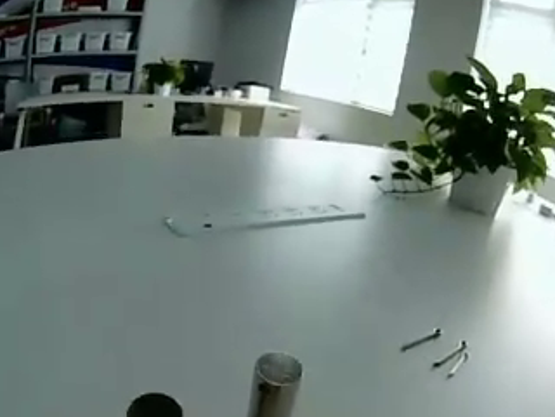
How far does the camera sit from the spot at pixel (4, 278)?
A. 25.3 cm
B. 16.3 cm
A. 25.3 cm
Depth check: is the spot at pixel (441, 336) in front of the spot at pixel (13, 125) from the camera's point of view?
A. Yes
B. No
A. Yes
What's the camera's distance to the spot at pixel (359, 134)?
A. 340.0 cm
B. 528.2 cm
A. 340.0 cm
The spot at pixel (13, 125) and the spot at pixel (4, 278): distance?
A. 674.6 cm
B. 433.5 cm
B. 433.5 cm
Of the two, the spot at pixel (318, 82) and the spot at pixel (469, 112), which is closest to the camera?
A. the spot at pixel (469, 112)
B. the spot at pixel (318, 82)
A. the spot at pixel (469, 112)
is the camera less than 90 cm away from the spot at pixel (444, 263)
A. Yes
B. No
A. Yes
how far between the spot at pixel (359, 134) and the spot at pixel (318, 82)
A. 27.9 cm
B. 49.2 cm
C. 86.6 cm
D. 15.9 cm
C. 86.6 cm
